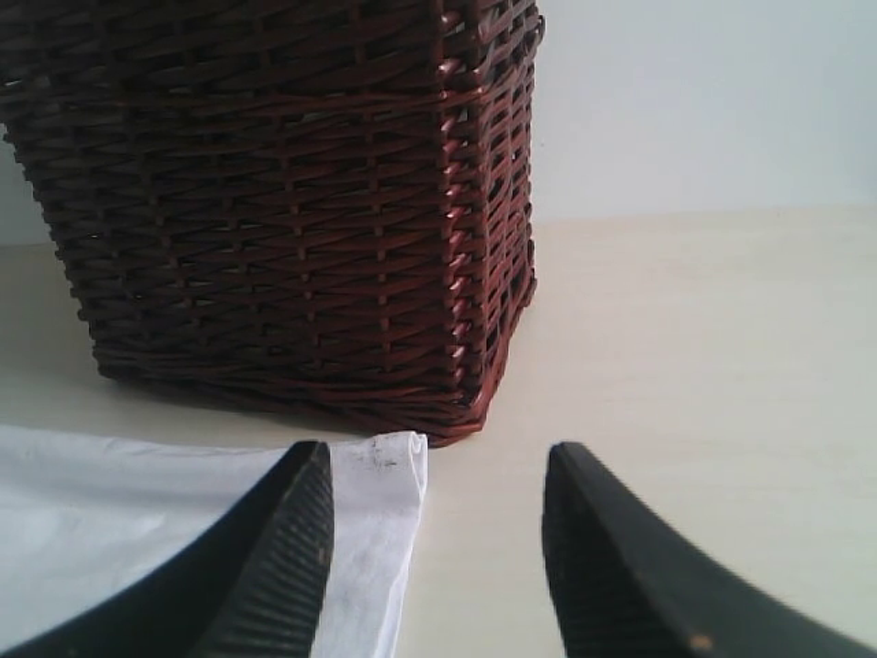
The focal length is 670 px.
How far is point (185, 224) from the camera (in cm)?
38.5
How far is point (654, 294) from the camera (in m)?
0.551
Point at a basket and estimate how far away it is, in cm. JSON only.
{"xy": [281, 185], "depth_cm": 35.2}
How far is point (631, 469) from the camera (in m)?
0.382
